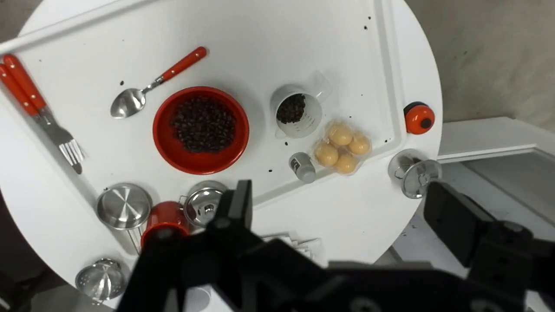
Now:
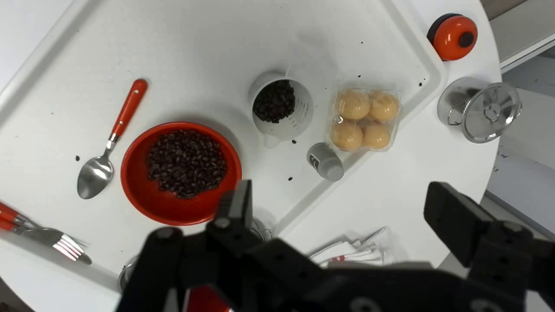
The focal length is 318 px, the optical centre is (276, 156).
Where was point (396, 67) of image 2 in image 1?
[376, 121]
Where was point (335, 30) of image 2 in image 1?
[349, 78]
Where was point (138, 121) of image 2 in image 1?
[184, 77]
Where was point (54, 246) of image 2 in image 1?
[60, 146]
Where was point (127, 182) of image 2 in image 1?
[158, 119]
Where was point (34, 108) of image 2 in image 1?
[113, 31]
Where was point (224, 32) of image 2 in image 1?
[278, 44]
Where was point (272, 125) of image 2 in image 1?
[281, 123]
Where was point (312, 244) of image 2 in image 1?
[261, 230]
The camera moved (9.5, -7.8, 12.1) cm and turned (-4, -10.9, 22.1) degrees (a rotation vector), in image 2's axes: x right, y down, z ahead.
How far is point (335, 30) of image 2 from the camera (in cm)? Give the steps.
In image 1: (349, 78)
Lens distortion: small
Corrected for the turn = (349, 78) rotated by (4, 10.9, -22.1) degrees = (374, 14)
Parallax in x = 374 - 335 = 39 px
Pixels from centre = 374 - 276 = 98 px
Depth = (focal length × move right - pixels from centre × move ahead) / parallax = (318 × 9.5 - 98 × 12.1) / 39 = (3021 - 1185.8) / 39 = 1835.2 / 39 = 47.1 cm
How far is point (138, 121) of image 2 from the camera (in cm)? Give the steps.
In image 1: (184, 77)
Lens distortion: small
Corrected for the turn = (184, 77) rotated by (4, 10.9, -22.1) degrees = (218, 86)
Parallax in x = 218 - 138 = 80 px
Pixels from centre = 218 - 276 = -58 px
Depth = (focal length × move right - pixels from centre × move ahead) / parallax = (318 × 9.5 - (-58) × 12.1) / 80 = (3021 - (-701.8)) / 80 = 3722.8 / 80 = 46.5 cm
